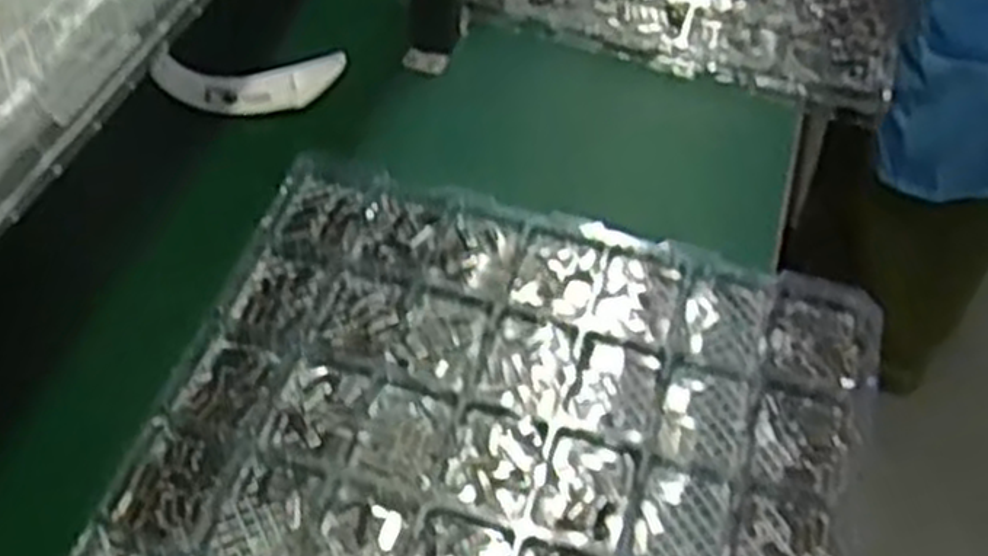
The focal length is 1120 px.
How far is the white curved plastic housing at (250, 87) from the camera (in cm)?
108.5
